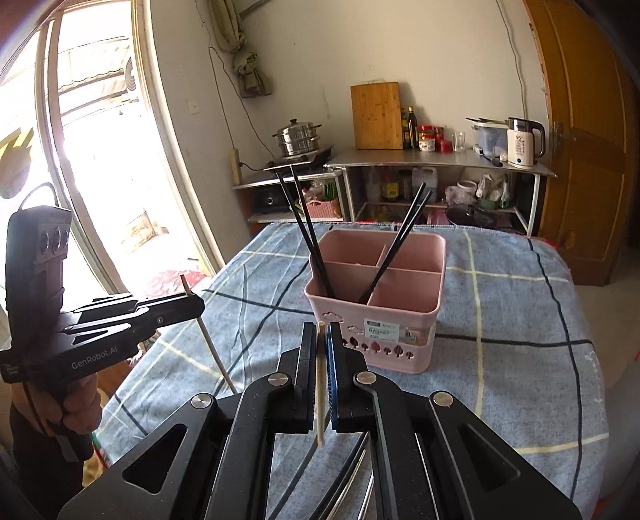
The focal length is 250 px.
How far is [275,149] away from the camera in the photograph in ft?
5.582

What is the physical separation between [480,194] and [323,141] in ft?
3.520

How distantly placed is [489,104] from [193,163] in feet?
5.765

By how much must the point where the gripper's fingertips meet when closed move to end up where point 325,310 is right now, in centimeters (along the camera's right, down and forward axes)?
(0.7, 0.9, 14.0)

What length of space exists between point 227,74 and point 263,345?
1695mm

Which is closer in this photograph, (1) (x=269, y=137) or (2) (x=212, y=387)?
(2) (x=212, y=387)

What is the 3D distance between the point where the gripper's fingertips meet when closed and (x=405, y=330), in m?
0.138

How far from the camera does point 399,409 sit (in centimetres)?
6.1

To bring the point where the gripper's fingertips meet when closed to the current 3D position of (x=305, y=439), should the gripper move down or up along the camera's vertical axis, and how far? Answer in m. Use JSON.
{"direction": "down", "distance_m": 0.154}

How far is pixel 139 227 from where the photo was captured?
3.128m

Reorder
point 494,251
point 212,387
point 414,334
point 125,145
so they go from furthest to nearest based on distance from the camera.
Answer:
point 125,145 > point 494,251 > point 212,387 > point 414,334

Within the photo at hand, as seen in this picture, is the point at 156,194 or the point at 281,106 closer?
the point at 281,106

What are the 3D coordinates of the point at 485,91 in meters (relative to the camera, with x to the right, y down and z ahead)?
(0.971, -1.030, 0.894)

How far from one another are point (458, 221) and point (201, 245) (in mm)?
1484

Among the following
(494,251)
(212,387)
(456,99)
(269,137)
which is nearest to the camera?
(212,387)

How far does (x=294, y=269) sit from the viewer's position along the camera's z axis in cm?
50.3

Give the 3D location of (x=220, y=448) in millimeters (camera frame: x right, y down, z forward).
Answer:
(-29, 54, 55)

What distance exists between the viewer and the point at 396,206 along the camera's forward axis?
151.6 centimetres

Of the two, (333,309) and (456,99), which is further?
(456,99)

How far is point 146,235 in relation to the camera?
3.255 meters

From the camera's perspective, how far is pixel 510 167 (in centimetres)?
77.9

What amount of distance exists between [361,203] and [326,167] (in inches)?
13.48

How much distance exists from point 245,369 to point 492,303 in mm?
383

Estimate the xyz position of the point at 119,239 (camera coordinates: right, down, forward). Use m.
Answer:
(-3.008, -0.450, 2.805)

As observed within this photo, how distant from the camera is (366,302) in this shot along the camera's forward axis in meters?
0.278

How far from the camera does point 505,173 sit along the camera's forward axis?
1020 millimetres

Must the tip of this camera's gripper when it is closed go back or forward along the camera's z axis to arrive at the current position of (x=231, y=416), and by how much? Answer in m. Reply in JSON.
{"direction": "back", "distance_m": 0.064}
